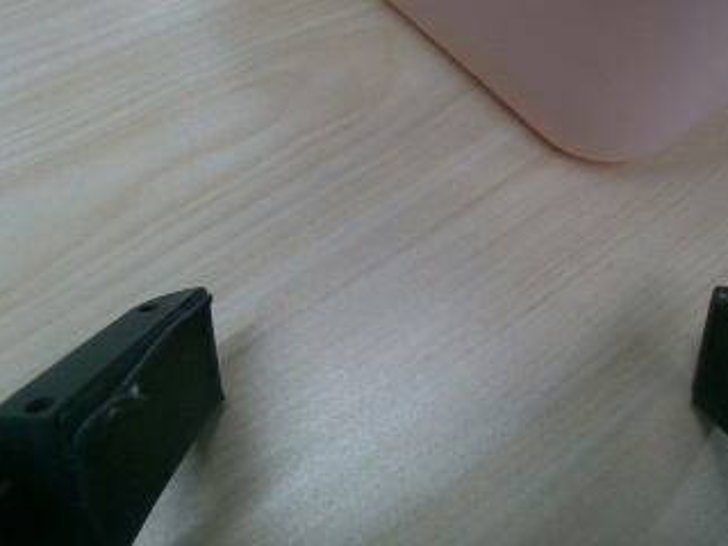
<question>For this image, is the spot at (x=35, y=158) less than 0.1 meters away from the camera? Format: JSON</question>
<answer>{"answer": false}</answer>
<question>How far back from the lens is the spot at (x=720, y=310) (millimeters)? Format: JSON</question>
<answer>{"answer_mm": 75}</answer>
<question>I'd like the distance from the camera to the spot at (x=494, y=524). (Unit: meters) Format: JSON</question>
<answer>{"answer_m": 0.086}</answer>
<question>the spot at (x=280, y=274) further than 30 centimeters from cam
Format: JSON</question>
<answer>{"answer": false}</answer>
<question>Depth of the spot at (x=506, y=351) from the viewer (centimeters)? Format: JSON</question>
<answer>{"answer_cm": 9.9}</answer>
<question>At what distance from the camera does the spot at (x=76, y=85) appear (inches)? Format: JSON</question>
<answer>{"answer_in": 5.5}</answer>
